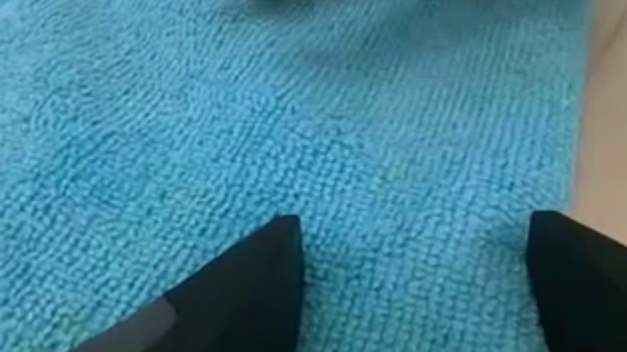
Depth of point (618, 92) from the viewer? 146 millimetres.
I want to know how far point (379, 349) is from point (303, 16). 91 millimetres.
point (548, 0) or point (432, 164) nearer to camera Point (432, 164).
How far from the camera would you say point (610, 100) is? 144 millimetres.
distance from camera to point (468, 32)? 157 millimetres.
is point (379, 349) more distant from the lens than point (303, 16)
True or false? False.
What's the length of the vector from point (618, 92) to point (548, 0)? 36 millimetres.
